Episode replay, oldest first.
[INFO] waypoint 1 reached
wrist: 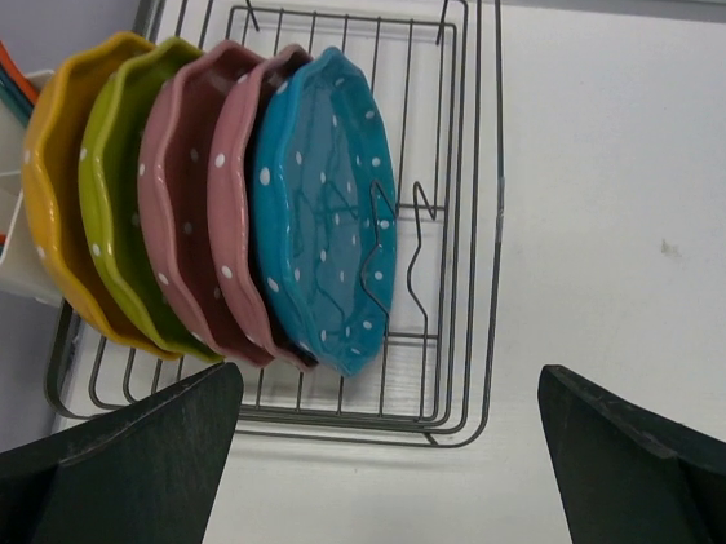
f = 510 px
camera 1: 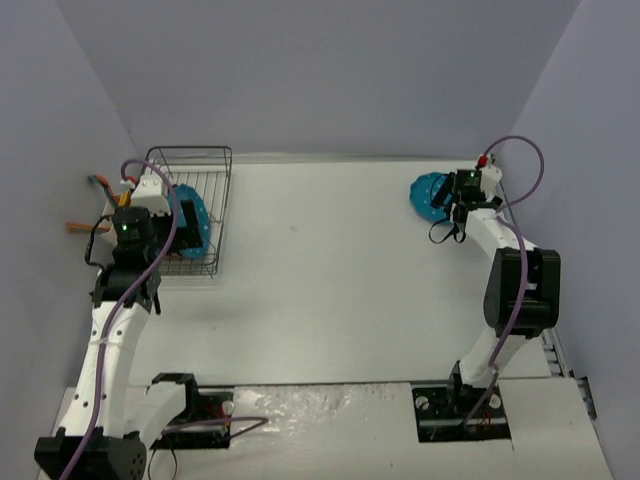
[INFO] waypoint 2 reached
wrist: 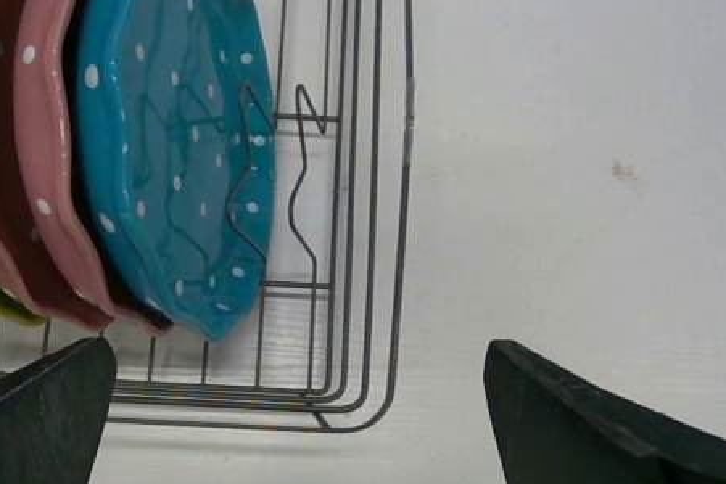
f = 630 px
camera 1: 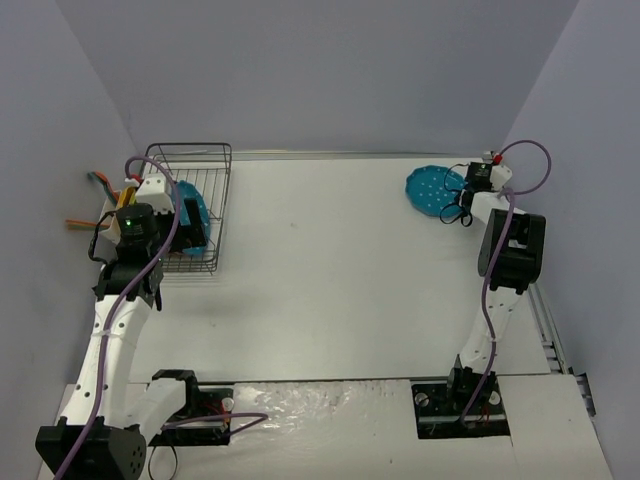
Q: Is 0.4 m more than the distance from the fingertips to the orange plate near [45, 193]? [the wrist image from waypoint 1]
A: Yes
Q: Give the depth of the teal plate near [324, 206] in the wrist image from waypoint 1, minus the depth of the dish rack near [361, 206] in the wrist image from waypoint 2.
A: -0.104 m
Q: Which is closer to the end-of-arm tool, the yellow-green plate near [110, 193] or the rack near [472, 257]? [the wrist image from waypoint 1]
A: The yellow-green plate
